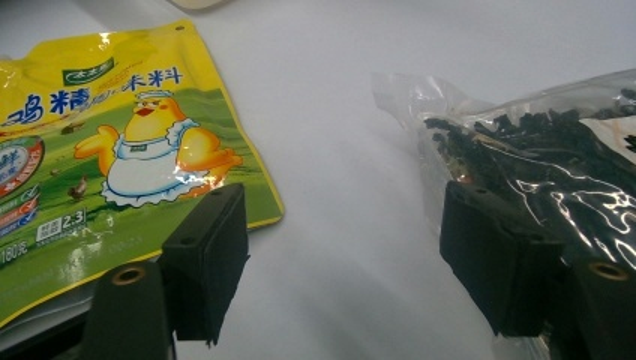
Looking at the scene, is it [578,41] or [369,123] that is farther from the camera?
[578,41]

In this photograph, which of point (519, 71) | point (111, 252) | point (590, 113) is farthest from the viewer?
point (519, 71)

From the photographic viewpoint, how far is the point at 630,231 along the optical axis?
0.10m

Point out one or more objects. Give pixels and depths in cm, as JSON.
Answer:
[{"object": "yellow pouch", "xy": [113, 150], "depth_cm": 15.1}]

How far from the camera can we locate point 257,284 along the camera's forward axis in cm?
13.4

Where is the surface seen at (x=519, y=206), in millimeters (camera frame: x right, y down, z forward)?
(73, 10, 117)

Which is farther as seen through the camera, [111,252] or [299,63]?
[299,63]

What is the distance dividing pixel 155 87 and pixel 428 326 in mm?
180

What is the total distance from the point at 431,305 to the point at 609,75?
151mm

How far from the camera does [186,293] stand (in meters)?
0.07

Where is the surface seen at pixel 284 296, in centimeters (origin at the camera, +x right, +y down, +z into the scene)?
(-1.3, 4.7, 13.0)

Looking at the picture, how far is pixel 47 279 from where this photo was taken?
0.12 meters

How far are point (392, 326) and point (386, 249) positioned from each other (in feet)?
0.10

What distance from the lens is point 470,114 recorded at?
164mm

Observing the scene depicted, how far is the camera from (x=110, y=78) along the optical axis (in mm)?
200

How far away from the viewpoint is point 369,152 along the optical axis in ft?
0.56

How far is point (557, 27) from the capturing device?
224mm

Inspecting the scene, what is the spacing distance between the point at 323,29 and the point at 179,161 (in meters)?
0.15
